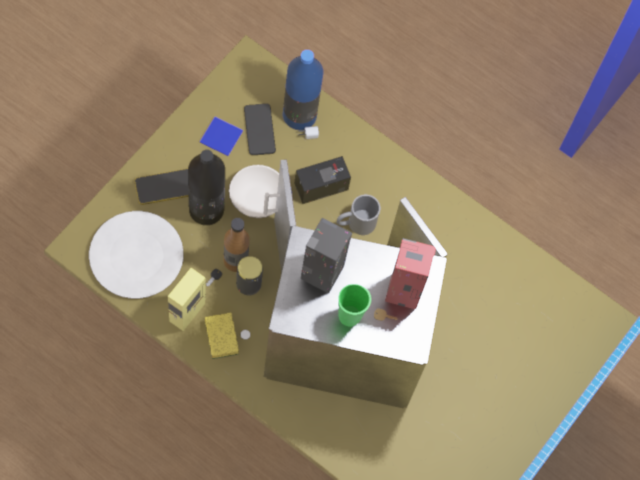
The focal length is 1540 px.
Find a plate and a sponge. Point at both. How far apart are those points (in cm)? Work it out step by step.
Plate: pixel (136, 254), depth ≈ 374.8 cm
Sponge: pixel (221, 335), depth ≈ 365.9 cm
Offset in the image plane ≈ 28.6 cm
Depth offset = 374.8 - 365.9 = 8.9 cm
Total distance = √(offset in the image plane² + depth offset²) = √(28.6² + 8.9²) = 30.0 cm
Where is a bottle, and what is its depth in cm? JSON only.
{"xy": [235, 245], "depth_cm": 361.1}
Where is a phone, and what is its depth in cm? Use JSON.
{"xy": [162, 186], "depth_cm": 381.6}
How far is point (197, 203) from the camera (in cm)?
368.1
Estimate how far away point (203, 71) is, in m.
4.717
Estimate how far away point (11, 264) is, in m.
4.436
